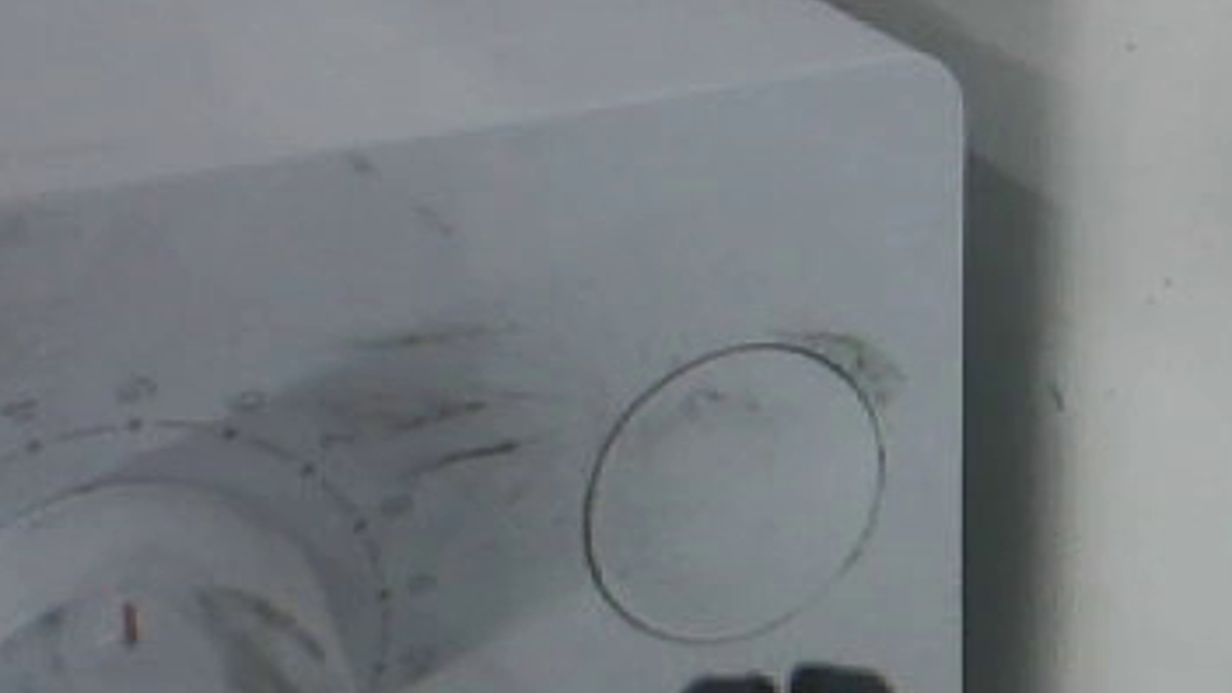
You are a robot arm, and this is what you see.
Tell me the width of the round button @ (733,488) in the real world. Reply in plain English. The round button @ (733,488): about 3.5cm.
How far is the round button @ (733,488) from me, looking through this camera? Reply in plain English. I'd estimate 19.0cm.
